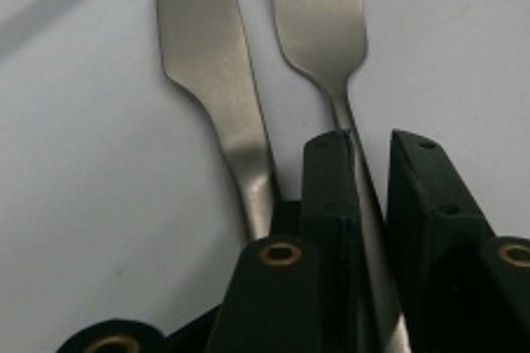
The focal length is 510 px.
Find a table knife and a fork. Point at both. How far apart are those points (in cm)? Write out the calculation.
Table knife: at (204, 38), depth ≈ 12.5 cm
Fork: at (318, 3), depth ≈ 13.6 cm
Difference across the image ≈ 3.0 cm
Depth difference = 13.6 − 12.5 = 1.1 cm
Distance = √(difference across the image² + depth difference²) = √(3.0² + 1.1²) = 3.2 cm
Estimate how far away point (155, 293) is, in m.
0.102
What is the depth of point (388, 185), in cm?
9.7
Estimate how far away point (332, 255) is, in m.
0.072
